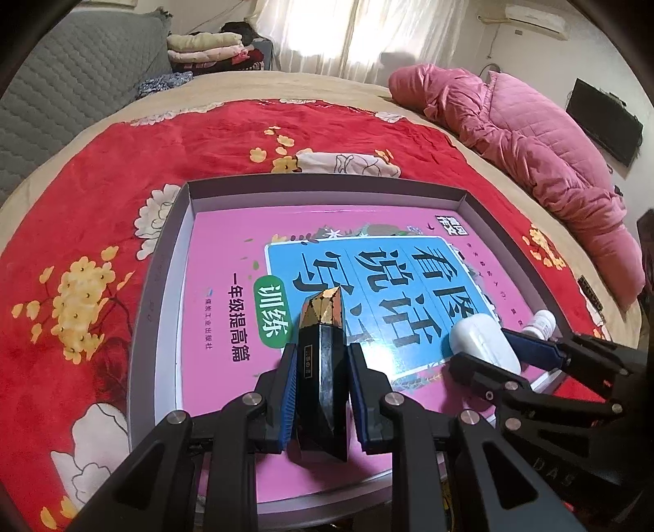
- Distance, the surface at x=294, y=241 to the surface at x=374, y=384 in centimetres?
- Around 12.9 cm.
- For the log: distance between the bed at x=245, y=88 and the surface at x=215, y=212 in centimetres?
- Around 75.4 cm.
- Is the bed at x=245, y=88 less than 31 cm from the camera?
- Nope.
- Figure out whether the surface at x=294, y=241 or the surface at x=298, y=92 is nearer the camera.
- The surface at x=294, y=241.
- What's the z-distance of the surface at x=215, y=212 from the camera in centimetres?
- Around 19.4 cm.
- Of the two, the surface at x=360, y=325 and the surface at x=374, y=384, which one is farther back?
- The surface at x=360, y=325.
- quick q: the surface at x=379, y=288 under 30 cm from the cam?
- Yep.
